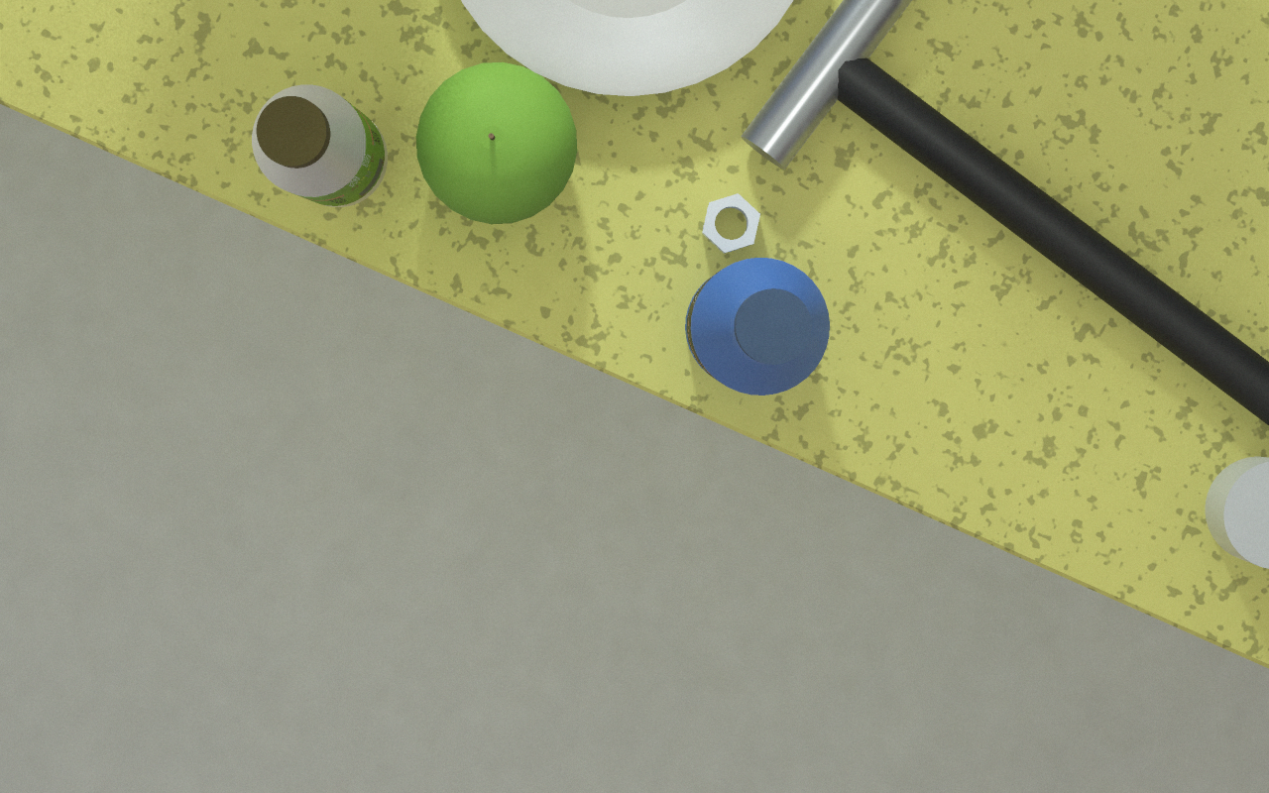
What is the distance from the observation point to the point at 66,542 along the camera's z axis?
177.1 centimetres

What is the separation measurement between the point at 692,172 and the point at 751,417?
0.409 feet

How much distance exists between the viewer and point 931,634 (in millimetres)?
1773

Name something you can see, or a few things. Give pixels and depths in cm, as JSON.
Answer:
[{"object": "nut", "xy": [739, 205], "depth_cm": 111.6}]

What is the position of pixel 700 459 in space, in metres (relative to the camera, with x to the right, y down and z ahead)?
(0.051, 0.049, 1.768)

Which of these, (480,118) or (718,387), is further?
(718,387)

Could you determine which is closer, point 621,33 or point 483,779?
point 621,33

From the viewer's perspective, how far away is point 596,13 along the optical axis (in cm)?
112.3

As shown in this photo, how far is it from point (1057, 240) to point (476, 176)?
0.927 ft

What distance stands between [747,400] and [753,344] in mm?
233

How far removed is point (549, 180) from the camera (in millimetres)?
1073

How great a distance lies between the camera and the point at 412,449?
1.768 metres

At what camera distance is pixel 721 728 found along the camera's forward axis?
1.775 meters

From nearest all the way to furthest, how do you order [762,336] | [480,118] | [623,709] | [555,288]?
1. [762,336]
2. [480,118]
3. [555,288]
4. [623,709]

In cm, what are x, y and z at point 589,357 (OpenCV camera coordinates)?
(-2.2, -1.9, 113.2)

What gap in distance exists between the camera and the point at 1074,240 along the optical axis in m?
1.104

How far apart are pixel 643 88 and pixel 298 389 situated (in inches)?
28.63

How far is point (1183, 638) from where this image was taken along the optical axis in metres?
1.773
